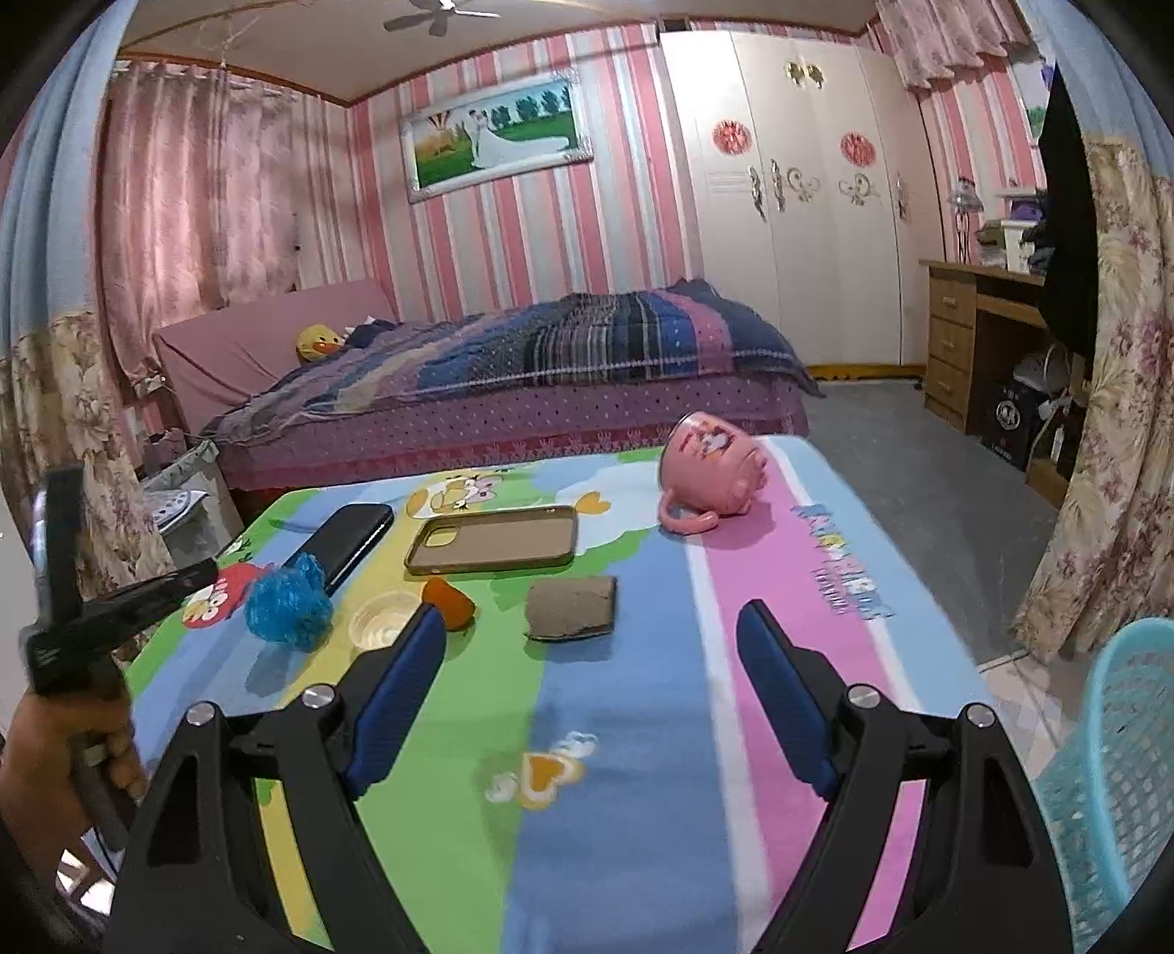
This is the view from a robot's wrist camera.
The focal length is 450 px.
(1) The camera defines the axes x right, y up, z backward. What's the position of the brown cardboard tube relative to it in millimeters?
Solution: (-9, -77, -266)
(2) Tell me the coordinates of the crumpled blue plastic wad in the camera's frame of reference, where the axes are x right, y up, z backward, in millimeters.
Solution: (-212, -83, -263)
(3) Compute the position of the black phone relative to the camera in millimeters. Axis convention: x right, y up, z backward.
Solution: (-232, -56, -394)
